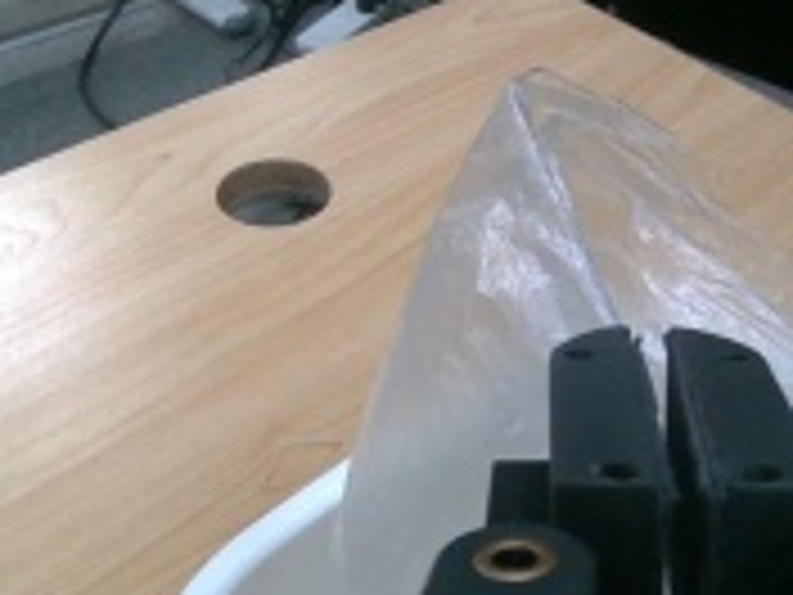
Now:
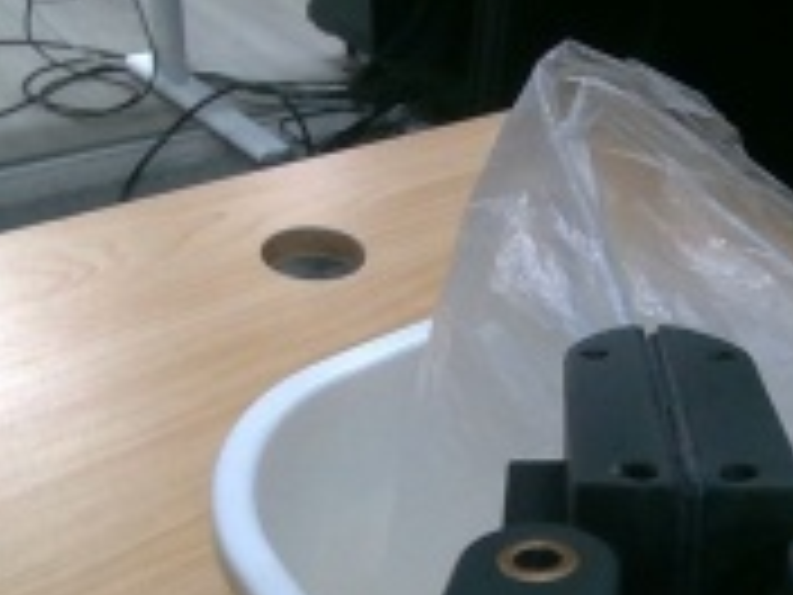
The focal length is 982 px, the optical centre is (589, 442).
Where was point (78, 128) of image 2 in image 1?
[23, 5]
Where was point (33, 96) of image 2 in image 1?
out of view
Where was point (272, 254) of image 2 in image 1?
[229, 197]
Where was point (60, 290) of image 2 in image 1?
[8, 265]
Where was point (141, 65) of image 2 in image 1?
out of view
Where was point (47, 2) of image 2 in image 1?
out of view
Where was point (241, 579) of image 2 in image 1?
out of view
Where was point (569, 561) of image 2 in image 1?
on the gripper
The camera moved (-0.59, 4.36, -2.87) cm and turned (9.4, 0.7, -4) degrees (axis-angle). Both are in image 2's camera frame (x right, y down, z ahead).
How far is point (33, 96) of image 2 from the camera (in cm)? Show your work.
Same point in image 1: out of view, so can't triangulate
Depth by eye ≈ 183.3 cm
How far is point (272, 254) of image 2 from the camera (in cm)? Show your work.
Same point in image 1: (229, 197)
Lens distortion: small
Corrected for the turn = (229, 197) rotated by (-9.4, -0.7, 4) degrees = (238, 338)
Shift in y = 338 - 254 = 84 px
Pixels from centre = 338 - 442 = -104 px
Depth = (focal length × move down - pixels from centre × move ahead) / shift = (982 × 4.36 - (-104) × (-2.87)) / 84 = (4281.52 - 298.48) / 84 = 3983.04 / 84 = 47.4 cm
